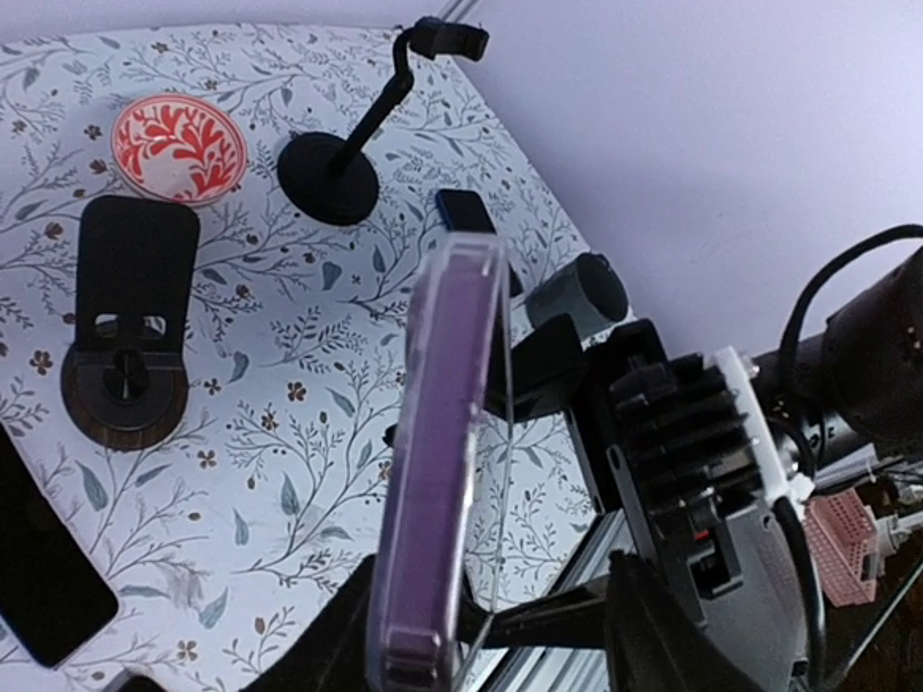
remaining fingertip advance to the phone stand located at (124, 384) in inches? 7.1 inches
L/R offset to the phone stand located at (124, 384) from the tips in inches? Left by 9.8 inches
